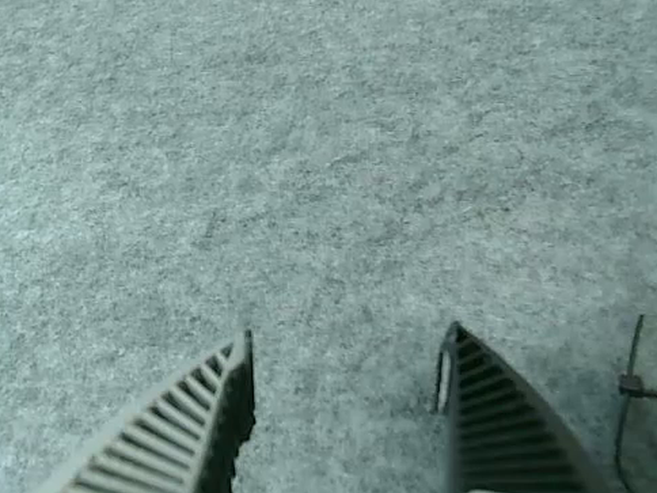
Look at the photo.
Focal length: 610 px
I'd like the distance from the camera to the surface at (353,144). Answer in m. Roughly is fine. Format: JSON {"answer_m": 0.25}
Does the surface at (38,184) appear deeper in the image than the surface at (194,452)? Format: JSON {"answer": true}
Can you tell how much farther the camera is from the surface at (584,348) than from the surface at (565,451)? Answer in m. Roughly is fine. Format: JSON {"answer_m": 0.11}
